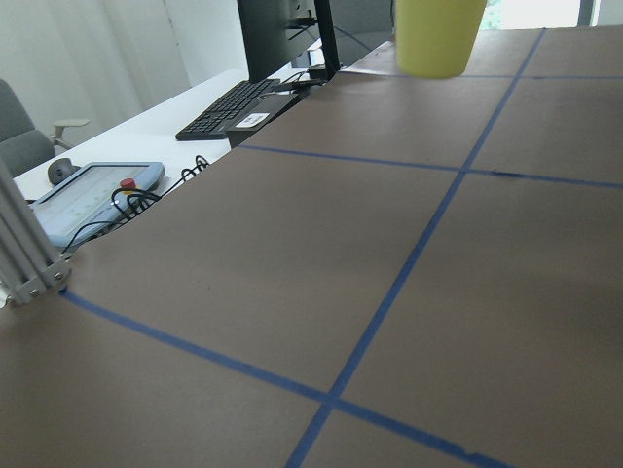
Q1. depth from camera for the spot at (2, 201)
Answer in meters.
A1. 0.475

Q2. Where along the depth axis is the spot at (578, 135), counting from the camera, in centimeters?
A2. 64.9

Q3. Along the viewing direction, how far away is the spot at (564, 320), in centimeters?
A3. 38.4

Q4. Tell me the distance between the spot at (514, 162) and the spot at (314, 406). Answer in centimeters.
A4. 44.3

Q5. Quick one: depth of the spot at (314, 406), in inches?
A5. 13.9

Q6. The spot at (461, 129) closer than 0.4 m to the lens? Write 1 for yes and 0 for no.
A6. 0

